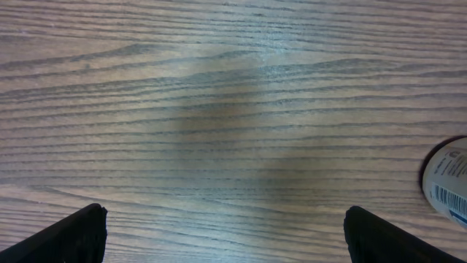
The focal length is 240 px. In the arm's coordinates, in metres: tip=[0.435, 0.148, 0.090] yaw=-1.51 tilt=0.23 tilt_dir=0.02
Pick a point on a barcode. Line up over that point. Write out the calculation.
Barcode: pixel (445, 196)
Spot straight below the gripper: (230, 151)
Gap right in the picture ~ 0.149 m
Gap up in the picture ~ -0.023 m
Picture right, in the arm's axes = (cos(yaw), sin(yaw)) = (cos(-1.51), sin(-1.51)) = (0.061, -0.998)
Picture up, in the arm's axes = (-sin(yaw), cos(yaw)) = (0.998, 0.061)
Move = gap right * picture right + gap up * picture up = 0.149 * (0.061, -0.998) + (-0.023) * (0.998, 0.061) = (-0.014, -0.150) m
Target = tip + move = (0.435, 0.148) + (-0.014, -0.150) = (0.421, -0.002) m
Distance to move = sqrt((-0.014)**2 + (-0.150)**2) = 0.151 m
Lined up before moving (within 0.02 m)? 0.151 >= 0.02, so no
